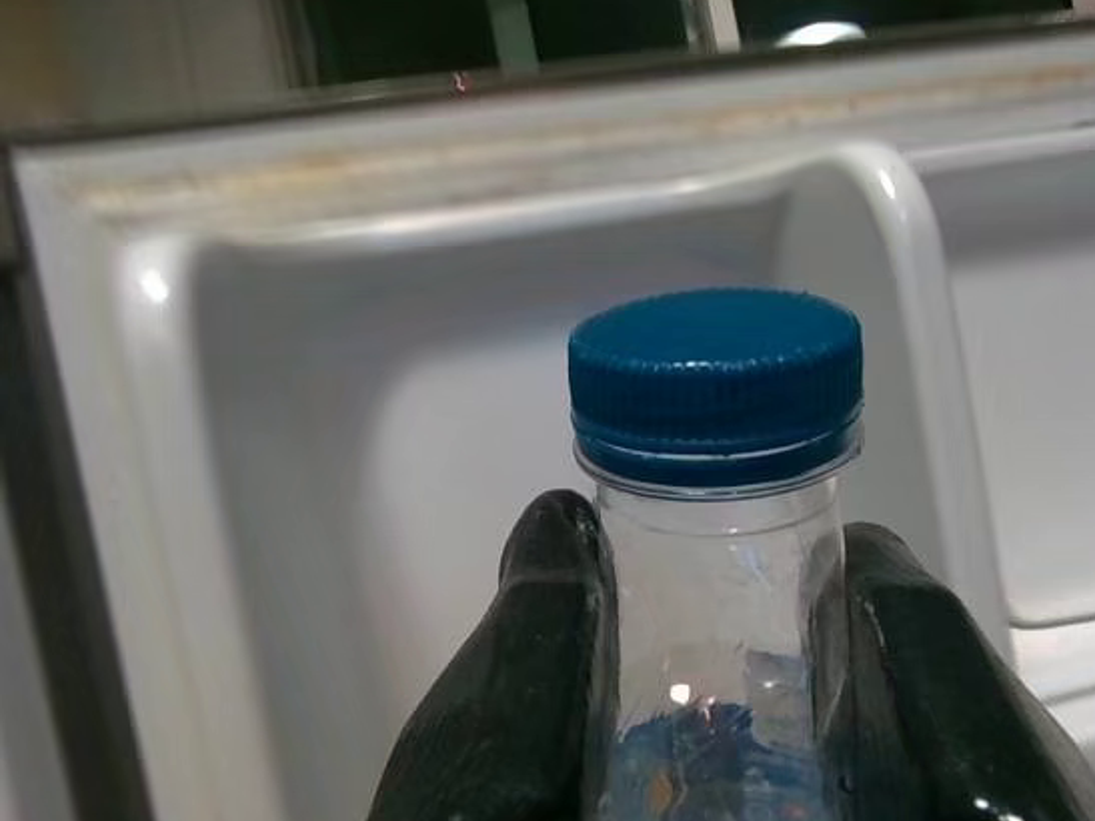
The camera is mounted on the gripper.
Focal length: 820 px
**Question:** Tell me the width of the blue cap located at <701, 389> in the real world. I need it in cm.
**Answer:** 2.7cm

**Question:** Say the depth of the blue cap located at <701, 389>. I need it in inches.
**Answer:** 2.7in

